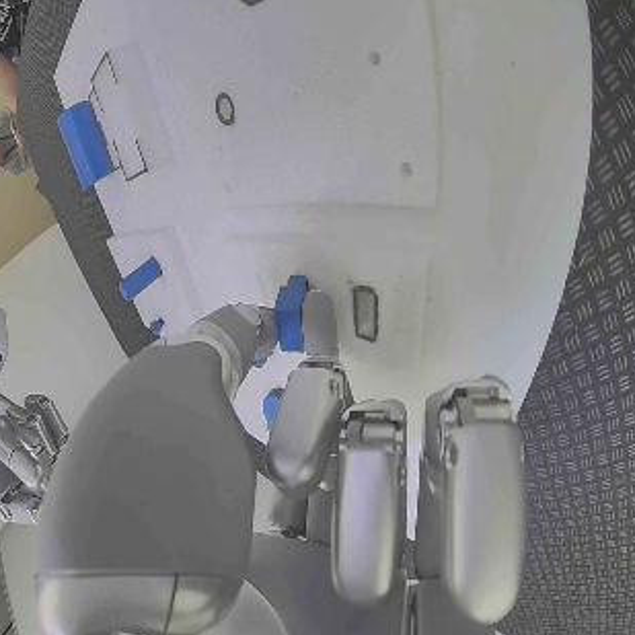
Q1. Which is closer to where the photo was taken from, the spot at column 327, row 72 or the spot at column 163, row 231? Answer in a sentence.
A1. It looks like the spot at column 327, row 72 is nearer.

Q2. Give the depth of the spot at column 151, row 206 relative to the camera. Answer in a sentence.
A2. I'd say 18.9 cm.

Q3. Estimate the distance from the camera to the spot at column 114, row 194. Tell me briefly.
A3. Around 21.5 cm.

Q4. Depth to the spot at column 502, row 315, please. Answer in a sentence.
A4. The camera is 9.4 cm from the spot at column 502, row 315.

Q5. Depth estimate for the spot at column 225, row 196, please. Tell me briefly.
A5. 14.1 cm from the camera.

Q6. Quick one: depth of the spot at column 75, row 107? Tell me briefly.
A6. Approximately 14.9 cm.

